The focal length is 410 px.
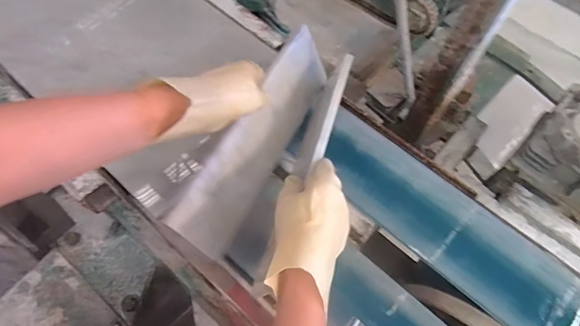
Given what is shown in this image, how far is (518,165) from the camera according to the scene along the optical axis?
57.9 cm

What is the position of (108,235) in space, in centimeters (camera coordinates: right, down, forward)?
(-38.0, 15.2, 85.4)

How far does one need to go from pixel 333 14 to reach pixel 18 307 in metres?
1.596

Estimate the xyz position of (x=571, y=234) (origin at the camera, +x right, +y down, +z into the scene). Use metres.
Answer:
(0.385, 0.098, 0.560)

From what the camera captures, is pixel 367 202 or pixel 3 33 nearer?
pixel 367 202

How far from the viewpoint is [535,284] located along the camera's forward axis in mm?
497

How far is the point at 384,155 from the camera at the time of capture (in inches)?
22.93

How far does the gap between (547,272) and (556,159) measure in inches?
5.83

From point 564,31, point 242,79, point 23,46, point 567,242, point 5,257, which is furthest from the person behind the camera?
point 564,31

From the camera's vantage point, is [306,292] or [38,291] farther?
[38,291]

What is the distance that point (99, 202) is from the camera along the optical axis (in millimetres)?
586

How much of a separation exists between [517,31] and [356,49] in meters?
0.723

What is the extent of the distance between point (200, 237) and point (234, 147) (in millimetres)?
106

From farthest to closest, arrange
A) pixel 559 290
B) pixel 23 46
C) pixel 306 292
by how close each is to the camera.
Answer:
pixel 23 46 → pixel 559 290 → pixel 306 292

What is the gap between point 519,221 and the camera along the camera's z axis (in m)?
0.587

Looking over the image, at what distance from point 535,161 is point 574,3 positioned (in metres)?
1.837

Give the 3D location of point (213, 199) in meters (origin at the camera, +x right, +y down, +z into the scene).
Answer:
(-0.085, 0.041, 0.453)

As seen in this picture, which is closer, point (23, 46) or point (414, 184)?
point (414, 184)

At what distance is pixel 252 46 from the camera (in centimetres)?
67.7

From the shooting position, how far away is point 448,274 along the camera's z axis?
0.519m

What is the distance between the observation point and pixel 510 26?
5.935ft

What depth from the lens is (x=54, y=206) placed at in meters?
1.282

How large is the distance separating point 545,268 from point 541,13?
64.88 inches
